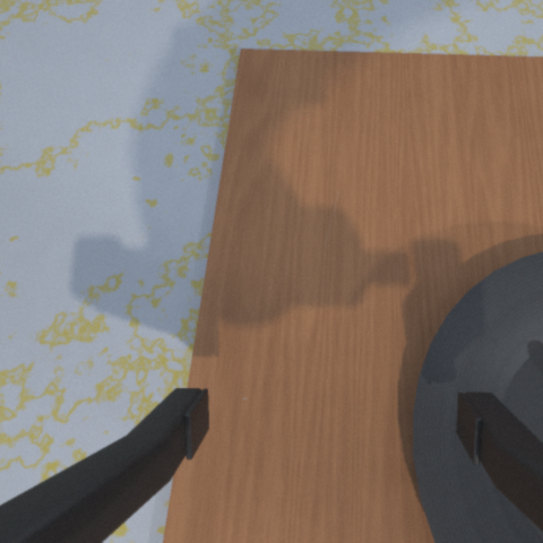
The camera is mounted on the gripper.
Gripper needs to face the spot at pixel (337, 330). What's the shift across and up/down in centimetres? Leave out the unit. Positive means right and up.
[0.2, 1.1]

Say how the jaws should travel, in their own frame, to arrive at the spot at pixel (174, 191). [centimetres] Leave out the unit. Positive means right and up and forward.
[-7.6, 6.9, 8.6]

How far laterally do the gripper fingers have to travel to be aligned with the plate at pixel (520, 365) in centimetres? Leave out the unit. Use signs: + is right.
7.3

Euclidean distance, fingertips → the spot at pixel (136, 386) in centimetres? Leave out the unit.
8.9

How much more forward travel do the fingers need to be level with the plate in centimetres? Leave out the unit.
4.0

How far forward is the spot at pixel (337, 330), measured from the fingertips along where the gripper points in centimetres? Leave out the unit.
5.0

